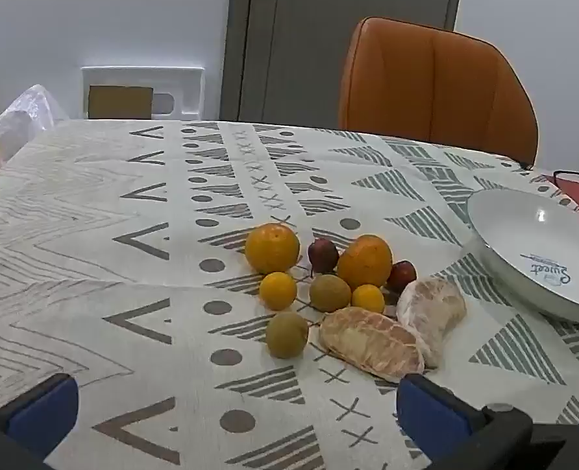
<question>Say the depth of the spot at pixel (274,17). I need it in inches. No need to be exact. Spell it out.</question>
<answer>sixty-six inches</answer>
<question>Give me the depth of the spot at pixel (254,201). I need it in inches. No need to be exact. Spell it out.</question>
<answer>eighteen inches</answer>
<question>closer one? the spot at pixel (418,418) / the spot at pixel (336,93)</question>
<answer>the spot at pixel (418,418)</answer>
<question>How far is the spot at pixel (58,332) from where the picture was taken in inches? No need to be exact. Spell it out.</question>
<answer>eleven inches</answer>
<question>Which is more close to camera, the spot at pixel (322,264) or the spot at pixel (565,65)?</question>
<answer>the spot at pixel (322,264)</answer>
